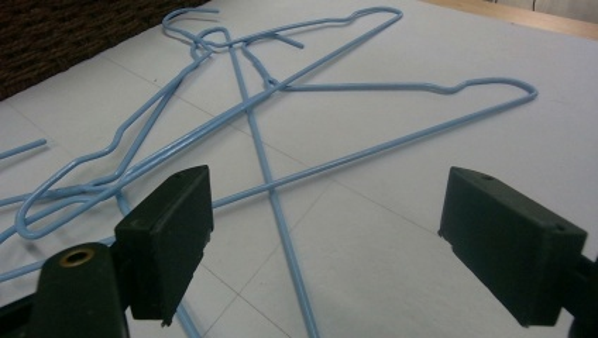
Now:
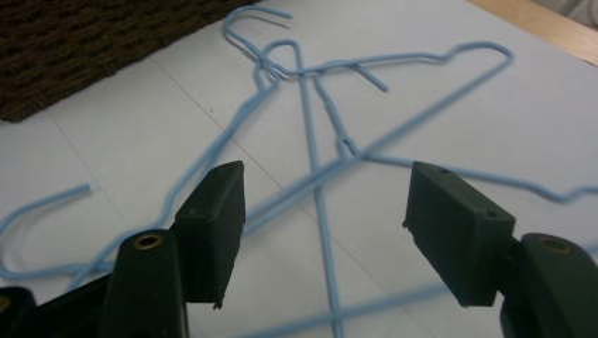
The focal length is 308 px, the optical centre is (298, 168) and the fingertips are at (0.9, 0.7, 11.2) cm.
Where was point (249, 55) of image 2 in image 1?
[186, 42]
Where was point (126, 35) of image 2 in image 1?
[74, 34]
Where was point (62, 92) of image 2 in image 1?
[19, 83]
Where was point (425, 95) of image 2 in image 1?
[334, 45]
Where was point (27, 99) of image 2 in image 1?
out of view
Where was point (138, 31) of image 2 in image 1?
[86, 30]
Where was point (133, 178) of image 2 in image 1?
[87, 132]
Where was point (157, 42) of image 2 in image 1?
[104, 41]
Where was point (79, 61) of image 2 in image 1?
[33, 55]
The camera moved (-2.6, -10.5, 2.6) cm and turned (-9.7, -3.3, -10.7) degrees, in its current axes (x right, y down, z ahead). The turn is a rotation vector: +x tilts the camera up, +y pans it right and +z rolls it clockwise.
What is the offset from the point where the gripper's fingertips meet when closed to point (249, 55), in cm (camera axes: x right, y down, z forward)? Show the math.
In image 1: (186, 42)
Lens distortion: small
With the camera's turn undone = (186, 42) rotated by (9.7, 3.3, 10.7) degrees = (228, -40)
Shift in y = -40 - 55 = -95 px
Pixels from centre = -40 - 168 = -208 px
Depth = (focal length * move down - pixels from centre * move ahead) / shift = (308 * (-10.5) - (-208) * 2.6) / (-95) = (-3234 - (-540.8)) / (-95) = -2693.2 / (-95) = 28.3 cm
Right of the camera = (x - centre x) * depth / focal length = (249 - 298) * 28.3 / 308 = -4.5 cm
Down from the camera = (y - centre y) * depth / focal length = (55 - 168) * 28.3 / 308 = -10.4 cm
From the fingertips = (right, down, depth) - fingertips = (-4.5, -10.4, 28.3) - (0.9, 0.7, 11.2) = (-5.4, -11.1, 17.1) cm
Is that point where the fingertips would close? no
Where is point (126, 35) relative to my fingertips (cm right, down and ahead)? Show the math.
In image 1: (74, 34)
Lens distortion: small
With the camera's turn undone = (74, 34) rotated by (9.7, 3.3, 10.7) degrees = (113, -69)
Shift in y = -69 - 35 = -104 px
Pixels from centre = -69 - 168 = -237 px
Depth = (focal length * move down - pixels from centre * move ahead) / shift = (308 * (-10.5) - (-237) * 2.6) / (-104) = (-3234 - (-616.2)) / (-104) = -2617.8 / (-104) = 25.2 cm
Right of the camera ~ -14.3 cm
Down from the camera ~ -11.0 cm
From the fingertips = (right, down, depth) - fingertips = (-14.3, -11.0, 25.2) - (0.9, 0.7, 11.2) = (-15.2, -11.7, 14.0) cm
Is that point where the fingertips would close? no
